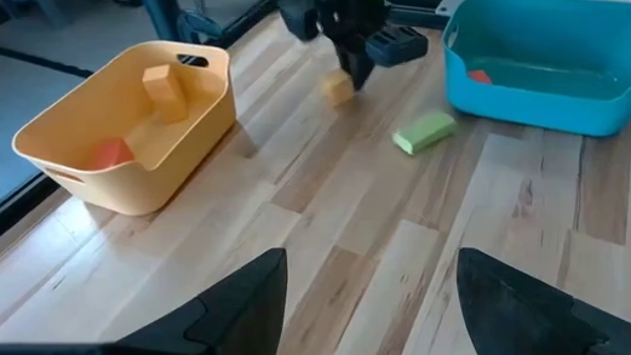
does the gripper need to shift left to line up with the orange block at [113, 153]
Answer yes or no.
yes

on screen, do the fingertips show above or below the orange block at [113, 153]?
below

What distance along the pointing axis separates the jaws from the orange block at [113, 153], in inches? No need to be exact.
12

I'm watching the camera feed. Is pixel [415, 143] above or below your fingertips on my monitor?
above

